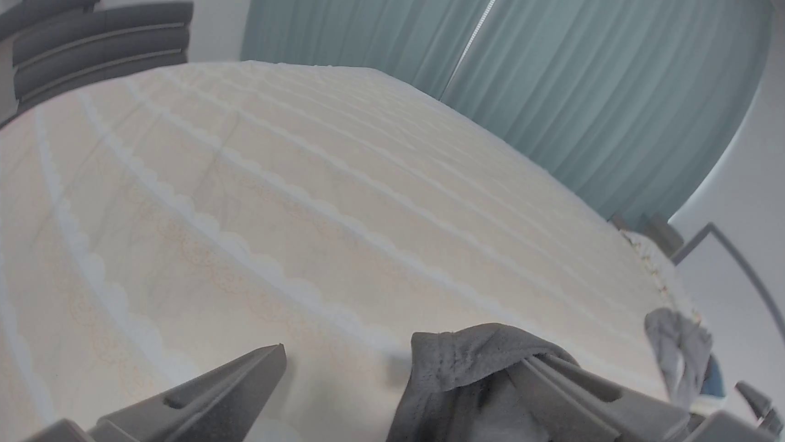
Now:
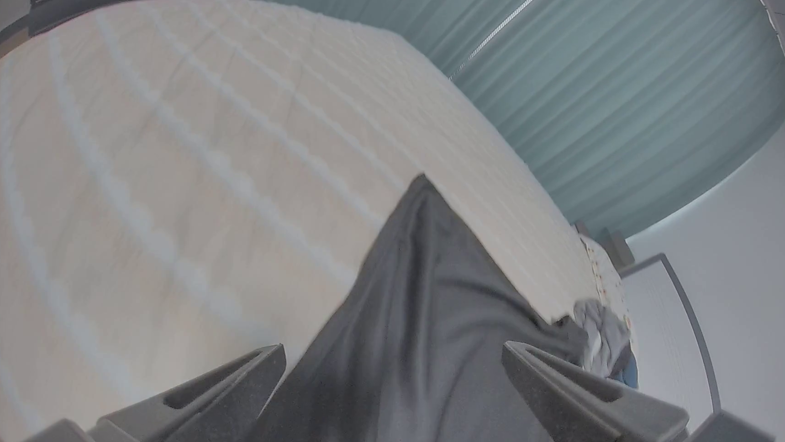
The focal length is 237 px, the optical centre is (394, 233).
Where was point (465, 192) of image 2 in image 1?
[482, 224]
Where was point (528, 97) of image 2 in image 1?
[527, 98]
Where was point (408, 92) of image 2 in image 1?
[388, 119]
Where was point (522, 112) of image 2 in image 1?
[524, 115]
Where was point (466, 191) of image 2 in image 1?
[483, 222]
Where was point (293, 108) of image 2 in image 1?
[213, 169]
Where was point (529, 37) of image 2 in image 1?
[509, 36]
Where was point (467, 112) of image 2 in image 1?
[466, 128]
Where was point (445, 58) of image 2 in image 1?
[431, 82]
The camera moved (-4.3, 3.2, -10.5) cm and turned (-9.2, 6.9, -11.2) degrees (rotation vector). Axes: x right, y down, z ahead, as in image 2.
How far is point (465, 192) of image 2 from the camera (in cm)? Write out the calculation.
In image 1: (482, 224)
Lens distortion: small
Without the rotation = (482, 224) rotated by (9.2, -6.9, 11.2) degrees = (456, 201)
Parallax in x = 456 - 465 = -9 px, too small to triangulate
Depth by eye ≈ 41.0 cm
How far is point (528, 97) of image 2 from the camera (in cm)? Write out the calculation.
In image 1: (527, 98)
Lens distortion: too large to triangulate
Depth by eye ≈ 111.5 cm
